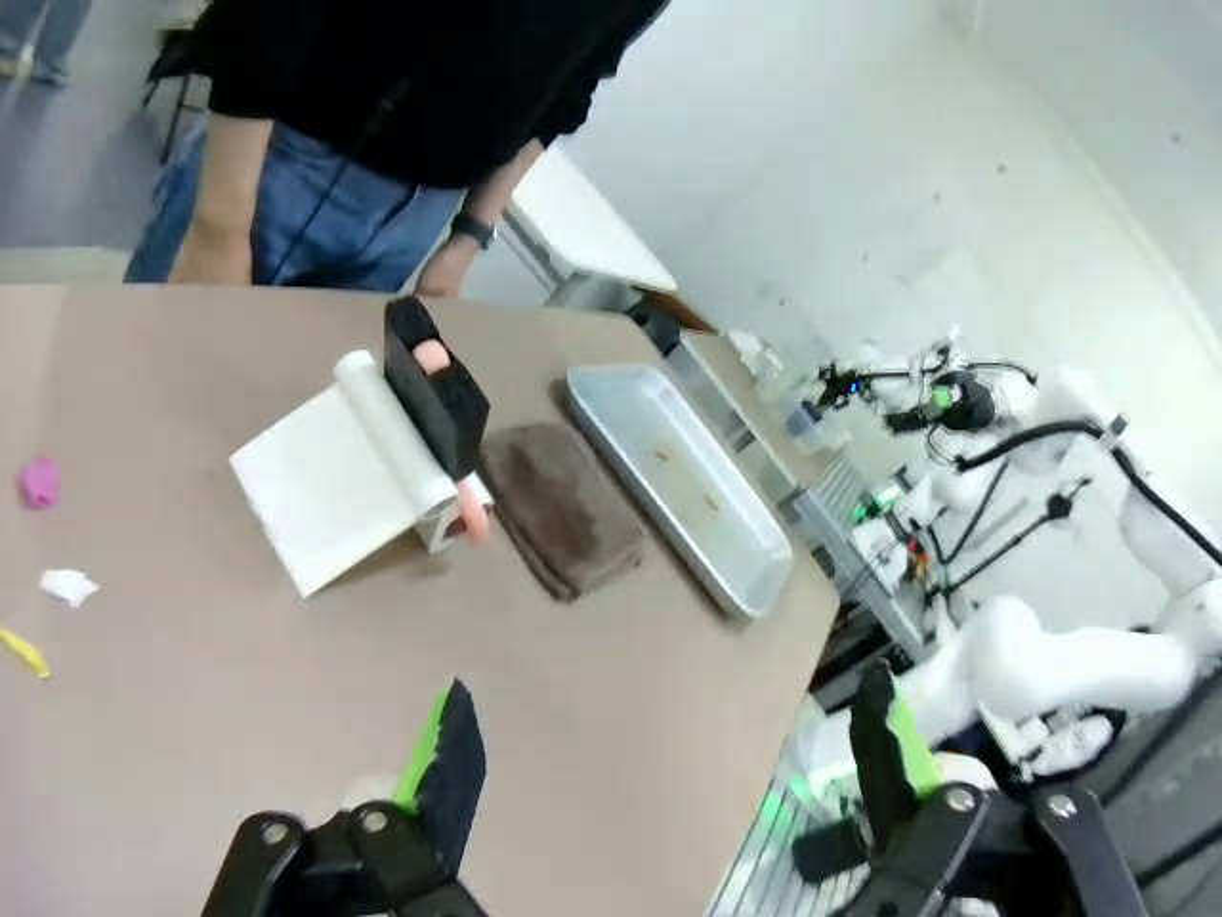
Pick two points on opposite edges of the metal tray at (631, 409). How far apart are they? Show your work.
Actual size ≈ 36.9 cm
Edges: (596, 367), (776, 597)
Size in the image = √((776 − 596)² + (597 − 367)²) = 292 px
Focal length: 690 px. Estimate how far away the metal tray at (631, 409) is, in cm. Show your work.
Distance from the camera = focal length × actual size / size in the image = 690 × 36.9 / 292 = 87.2 cm
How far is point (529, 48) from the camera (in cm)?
57.1
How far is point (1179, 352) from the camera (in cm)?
283.8
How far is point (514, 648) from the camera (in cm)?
48.4
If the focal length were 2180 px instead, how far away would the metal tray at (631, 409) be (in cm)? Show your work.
Distance from the camera = focal length × actual size / size in the image = 2180 × 36.9 / 292 = 275.5 cm
